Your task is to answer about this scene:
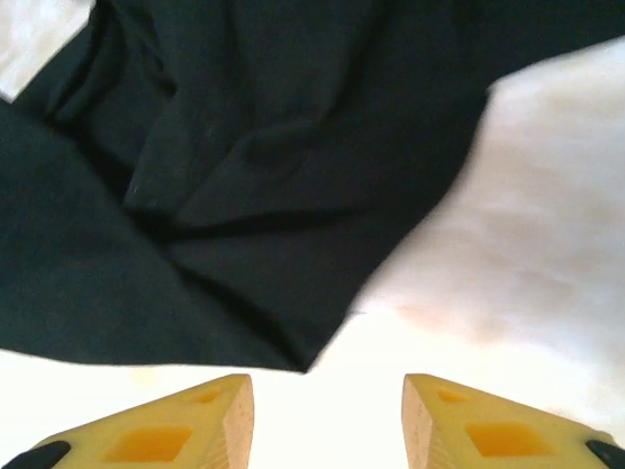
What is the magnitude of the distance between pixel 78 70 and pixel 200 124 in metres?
0.112

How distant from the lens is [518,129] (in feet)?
0.573

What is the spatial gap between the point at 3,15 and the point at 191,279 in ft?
0.986

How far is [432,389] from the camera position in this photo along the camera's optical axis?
0.081m

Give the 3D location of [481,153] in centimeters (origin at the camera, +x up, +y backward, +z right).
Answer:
(3.3, -17.9, 7.0)

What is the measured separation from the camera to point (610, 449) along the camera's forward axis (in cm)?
6.1

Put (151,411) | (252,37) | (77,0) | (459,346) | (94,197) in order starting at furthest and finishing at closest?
(77,0) > (94,197) > (252,37) > (459,346) > (151,411)

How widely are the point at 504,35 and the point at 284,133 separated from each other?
0.338 feet

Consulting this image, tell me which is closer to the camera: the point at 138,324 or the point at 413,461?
the point at 413,461

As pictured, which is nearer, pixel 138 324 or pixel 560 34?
pixel 560 34

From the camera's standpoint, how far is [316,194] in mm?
201

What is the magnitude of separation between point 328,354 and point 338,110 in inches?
4.29

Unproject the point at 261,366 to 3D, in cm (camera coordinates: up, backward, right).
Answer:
(-5.9, -20.1, -2.3)

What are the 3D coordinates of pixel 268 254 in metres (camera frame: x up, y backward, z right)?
(-0.009, -0.208, -0.021)

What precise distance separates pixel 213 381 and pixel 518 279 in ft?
0.416

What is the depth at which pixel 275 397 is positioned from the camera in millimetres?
199

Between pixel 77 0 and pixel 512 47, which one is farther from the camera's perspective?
pixel 77 0

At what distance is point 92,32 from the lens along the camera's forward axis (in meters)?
0.269

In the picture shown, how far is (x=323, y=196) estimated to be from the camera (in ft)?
0.656

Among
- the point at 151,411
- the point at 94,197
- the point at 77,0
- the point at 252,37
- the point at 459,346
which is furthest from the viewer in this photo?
the point at 77,0

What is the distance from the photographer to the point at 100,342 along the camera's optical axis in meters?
0.245

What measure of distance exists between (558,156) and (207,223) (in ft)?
0.524

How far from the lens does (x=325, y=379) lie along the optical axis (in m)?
0.191
